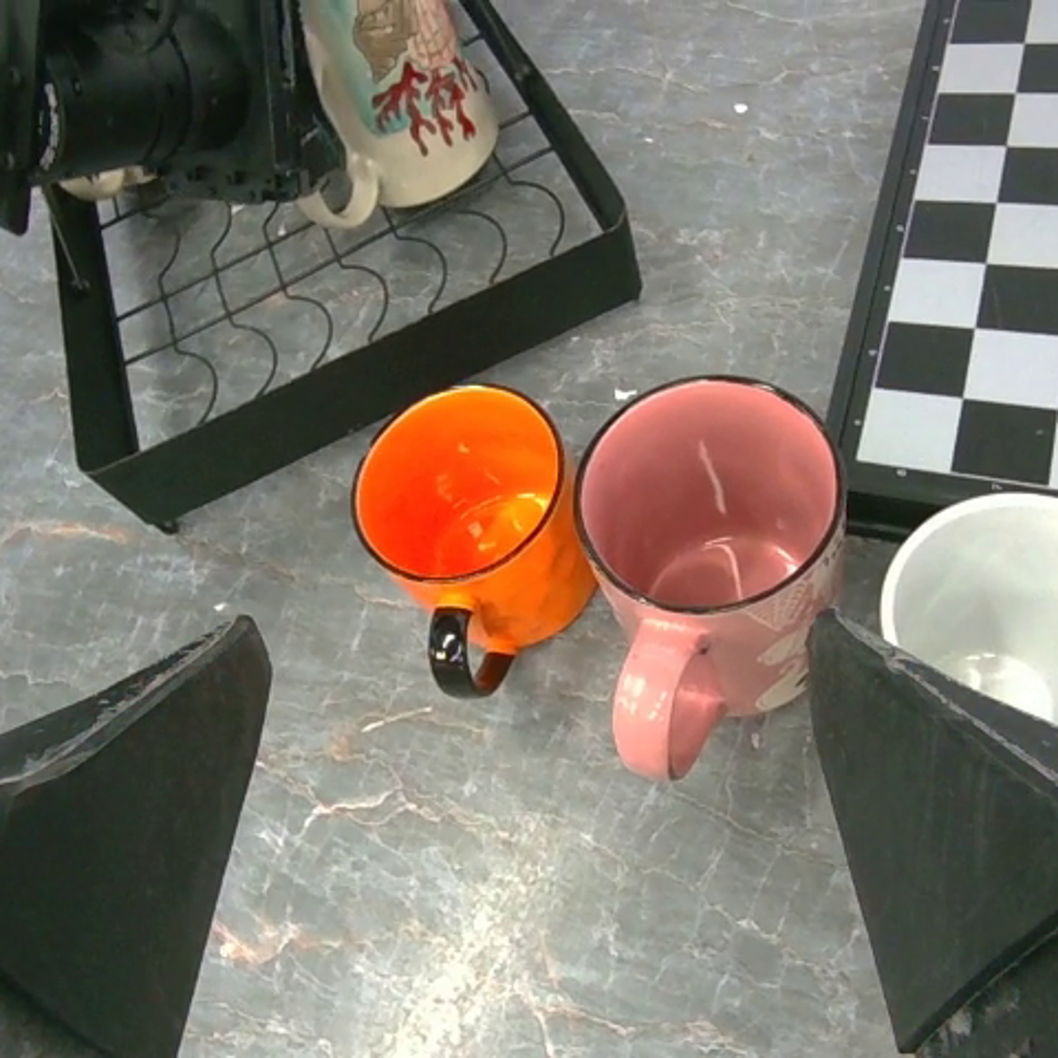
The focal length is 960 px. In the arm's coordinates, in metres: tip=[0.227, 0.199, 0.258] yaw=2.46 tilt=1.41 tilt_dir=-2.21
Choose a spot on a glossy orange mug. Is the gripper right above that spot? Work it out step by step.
Glossy orange mug: at (468, 474)
Spot straight below the gripper: (707, 891)
Gap right in the picture ≈ -0.088 m
Gap up in the picture ≈ 0.176 m
Picture right, in the arm's axes = (cos(yaw), sin(yaw)) = (cos(2.46), sin(2.46)) = (-0.777, 0.630)
Picture up, in the arm's axes = (-sin(yaw), cos(yaw)) = (-0.630, -0.777)
Move = gap right · picture right + gap up · picture up = -0.088 · (-0.777, 0.630) + 0.176 · (-0.630, -0.777) = (-0.043, -0.192) m
New position = tip + move = (0.227, 0.199) + (-0.043, -0.192) = (0.184, 0.007) m
Length of the move = √((-0.043)² + (-0.192)²) = 0.197 m
Lined up (within 0.02 m)? 0.197 ≥ 0.02, so no
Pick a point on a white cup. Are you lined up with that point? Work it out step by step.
White cup: at (1032, 605)
Spot straight below the gripper: (707, 891)
Gap right in the picture ≈ 0.125 m
Gap up in the picture ≈ 0.082 m
Picture right, in the arm's axes = (cos(yaw), sin(yaw)) = (cos(2.46), sin(2.46)) = (-0.777, 0.630)
Picture up, in the arm's axes = (-sin(yaw), cos(yaw)) = (-0.630, -0.777)
Move = gap right · picture right + gap up · picture up = 0.125 · (-0.777, 0.630) + 0.082 · (-0.630, -0.777) = (-0.149, 0.015) m
New position = tip + move = (0.227, 0.199) + (-0.149, 0.015) = (0.078, 0.214) m
Length of the move = √((-0.149)² + 0.015²) = 0.150 m
Lined up (within 0.02 m)? 0.150 ≥ 0.02, so no
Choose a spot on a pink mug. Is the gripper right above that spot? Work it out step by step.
Pink mug: at (708, 483)
Spot straight below the gripper: (707, 891)
Gap right in the picture ≈ 0.020 m
Gap up in the picture ≈ 0.139 m
Picture right, in the arm's axes = (cos(yaw), sin(yaw)) = (cos(2.46), sin(2.46)) = (-0.777, 0.630)
Picture up, in the arm's axes = (-sin(yaw), cos(yaw)) = (-0.630, -0.777)
Move = gap right · picture right + gap up · picture up = 0.020 · (-0.777, 0.630) + 0.139 · (-0.630, -0.777) = (-0.103, -0.095) m
New position = tip + move = (0.227, 0.199) + (-0.103, -0.095) = (0.124, 0.104) m
Length of the move = √((-0.103)² + (-0.095)²) = 0.140 m
Lined up (within 0.02 m)? 0.140 ≥ 0.02, so no
